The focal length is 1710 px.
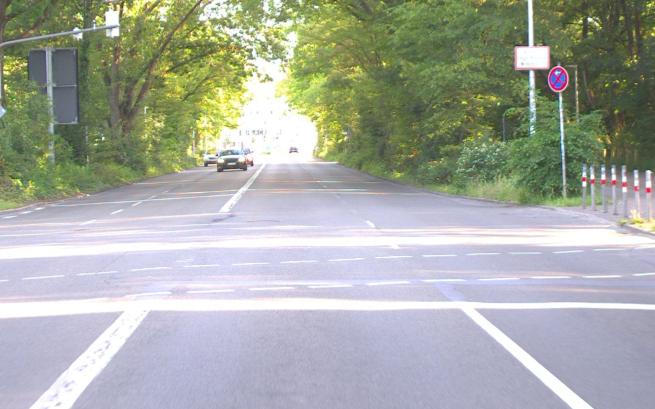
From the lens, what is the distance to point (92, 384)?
36.1 feet

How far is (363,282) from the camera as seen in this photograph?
1914 cm

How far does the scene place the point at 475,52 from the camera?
184ft

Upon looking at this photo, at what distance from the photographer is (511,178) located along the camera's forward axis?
1977 inches

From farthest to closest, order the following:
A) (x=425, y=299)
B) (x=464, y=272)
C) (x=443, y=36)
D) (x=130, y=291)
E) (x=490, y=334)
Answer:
(x=443, y=36) → (x=464, y=272) → (x=130, y=291) → (x=425, y=299) → (x=490, y=334)

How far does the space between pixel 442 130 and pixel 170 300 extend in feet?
152

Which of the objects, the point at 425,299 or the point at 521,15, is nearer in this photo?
the point at 425,299

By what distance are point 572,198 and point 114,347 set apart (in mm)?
28308

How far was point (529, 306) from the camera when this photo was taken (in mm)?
16535

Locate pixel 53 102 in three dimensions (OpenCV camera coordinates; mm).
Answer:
(-10094, -3726, 62927)

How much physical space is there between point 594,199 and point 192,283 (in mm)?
21705

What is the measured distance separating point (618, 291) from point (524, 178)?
27.0m

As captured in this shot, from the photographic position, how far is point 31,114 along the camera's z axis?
202ft

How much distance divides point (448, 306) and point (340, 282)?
2864 mm

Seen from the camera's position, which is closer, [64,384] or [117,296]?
[64,384]

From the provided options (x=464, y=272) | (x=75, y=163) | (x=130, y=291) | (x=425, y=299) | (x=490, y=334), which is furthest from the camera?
(x=75, y=163)

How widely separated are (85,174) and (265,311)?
166ft

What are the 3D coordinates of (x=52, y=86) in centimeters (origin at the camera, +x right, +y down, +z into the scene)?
(-1035, -440, 6418)

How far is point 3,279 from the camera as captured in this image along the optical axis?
70.4 ft

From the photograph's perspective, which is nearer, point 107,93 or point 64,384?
point 64,384

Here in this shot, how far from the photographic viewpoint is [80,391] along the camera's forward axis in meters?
10.6

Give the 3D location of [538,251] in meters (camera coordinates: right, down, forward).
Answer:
(3.00, 0.66, 24.43)

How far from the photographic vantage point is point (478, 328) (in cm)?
1459
